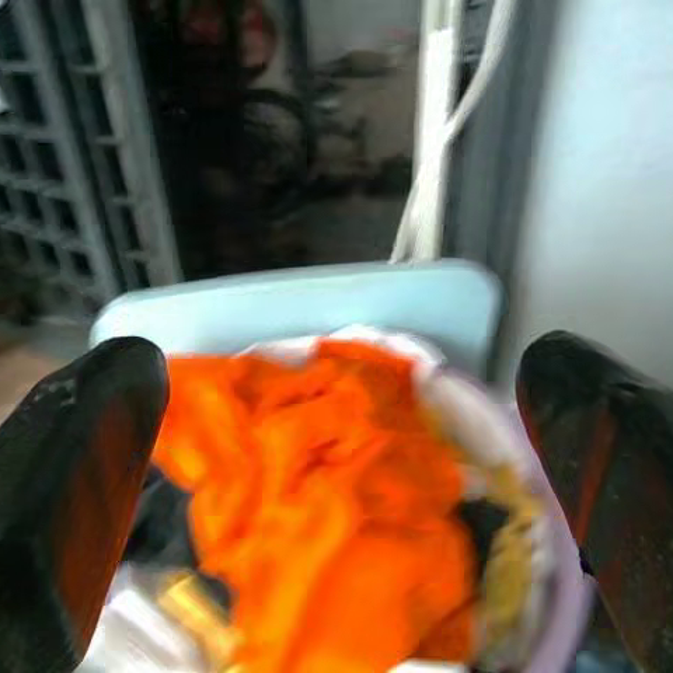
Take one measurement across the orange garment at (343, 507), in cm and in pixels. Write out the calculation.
True size ≈ 16.6 cm
Opposite edges: (191, 524), (462, 494)
Size in the image = sqrt((462 - 191)^2 + (524 - 494)^2) = 273 px
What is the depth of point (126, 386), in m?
0.08
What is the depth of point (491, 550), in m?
0.35
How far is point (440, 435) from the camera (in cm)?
47.3
